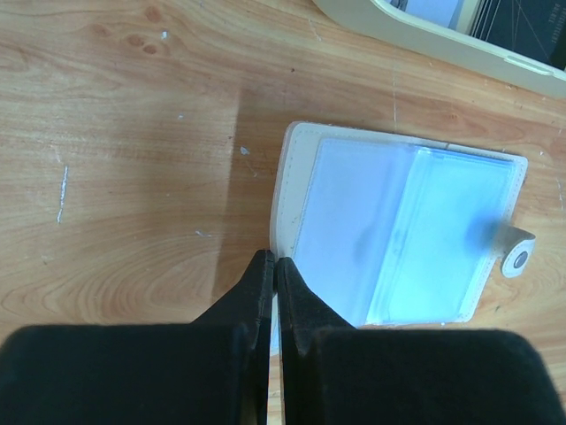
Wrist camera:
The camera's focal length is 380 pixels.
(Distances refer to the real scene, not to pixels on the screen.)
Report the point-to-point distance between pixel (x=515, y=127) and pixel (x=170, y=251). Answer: 0.188 metres
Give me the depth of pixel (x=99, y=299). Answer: 0.159 metres
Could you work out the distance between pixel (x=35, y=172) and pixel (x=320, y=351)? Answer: 0.140 metres
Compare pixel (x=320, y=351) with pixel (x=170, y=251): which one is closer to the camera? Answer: Pixel (x=320, y=351)
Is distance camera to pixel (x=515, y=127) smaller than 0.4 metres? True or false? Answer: True
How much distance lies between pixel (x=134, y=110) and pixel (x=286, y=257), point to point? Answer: 0.078 metres
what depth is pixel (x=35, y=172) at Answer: 0.136 metres
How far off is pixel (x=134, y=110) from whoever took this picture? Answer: 0.140 metres
